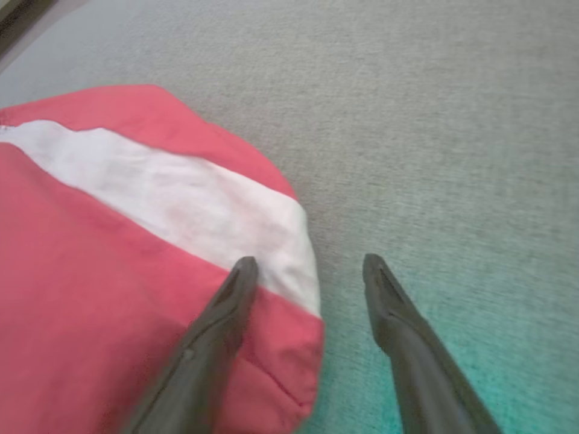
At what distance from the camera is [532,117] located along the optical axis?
0.399 ft

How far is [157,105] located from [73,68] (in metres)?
0.190

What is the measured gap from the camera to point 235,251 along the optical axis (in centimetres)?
11.7

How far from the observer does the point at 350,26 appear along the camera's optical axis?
0.189 meters

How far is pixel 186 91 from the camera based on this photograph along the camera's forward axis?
208 millimetres

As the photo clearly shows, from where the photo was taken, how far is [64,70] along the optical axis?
298 millimetres

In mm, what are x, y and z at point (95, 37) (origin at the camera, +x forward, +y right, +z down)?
(320, -199, -184)

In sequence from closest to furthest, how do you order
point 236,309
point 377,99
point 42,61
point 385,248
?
1. point 236,309
2. point 385,248
3. point 377,99
4. point 42,61

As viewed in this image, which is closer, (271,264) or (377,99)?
(271,264)

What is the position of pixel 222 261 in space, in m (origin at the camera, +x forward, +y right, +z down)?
(0.118, -0.027, 0.018)

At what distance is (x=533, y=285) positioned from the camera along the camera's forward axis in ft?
0.310

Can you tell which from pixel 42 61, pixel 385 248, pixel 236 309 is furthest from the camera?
pixel 42 61

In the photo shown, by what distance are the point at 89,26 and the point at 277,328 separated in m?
0.419

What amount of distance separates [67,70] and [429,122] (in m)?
0.333

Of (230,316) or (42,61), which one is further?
(42,61)

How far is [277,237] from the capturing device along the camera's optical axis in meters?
0.110

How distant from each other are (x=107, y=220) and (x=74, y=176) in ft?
0.130

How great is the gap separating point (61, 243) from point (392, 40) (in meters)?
0.192

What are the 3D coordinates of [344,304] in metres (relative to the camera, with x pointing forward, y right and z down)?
(0.112, 0.021, 0.034)

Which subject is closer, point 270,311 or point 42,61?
point 270,311

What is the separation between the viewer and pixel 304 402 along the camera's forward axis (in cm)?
8.9

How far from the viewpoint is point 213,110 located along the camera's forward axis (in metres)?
0.189

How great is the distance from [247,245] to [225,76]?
0.446ft
